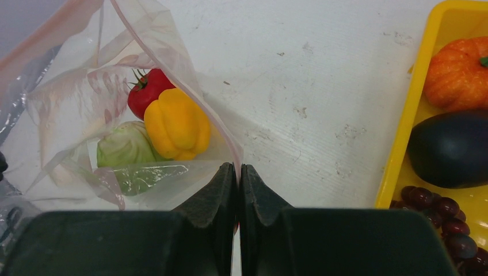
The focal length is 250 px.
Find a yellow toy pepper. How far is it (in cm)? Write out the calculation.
Position in the image: (176, 123)
Edge pixels: (152, 102), (200, 152)
Size in the image = sqrt((200 - 152)**2 + (152 - 102)**2) = 69 px
Actual size ~ 8.5 cm
Distance = focal length * actual size / size in the image = 250 * 8.5 / 69 = 30.8 cm
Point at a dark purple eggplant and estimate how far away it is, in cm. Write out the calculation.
Position in the image: (448, 143)
Edge pixels: (447, 112), (447, 187)
Size in the image = 187 - 112 = 75 px
Actual size ~ 7.2 cm
Distance = focal length * actual size / size in the image = 250 * 7.2 / 75 = 24.0 cm
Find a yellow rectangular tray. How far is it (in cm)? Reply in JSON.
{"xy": [458, 17], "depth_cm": 26.3}
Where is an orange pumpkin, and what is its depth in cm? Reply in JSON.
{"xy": [456, 80], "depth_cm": 24.7}
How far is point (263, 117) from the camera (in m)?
0.358
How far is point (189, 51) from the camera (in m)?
0.422
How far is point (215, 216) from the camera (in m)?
0.073
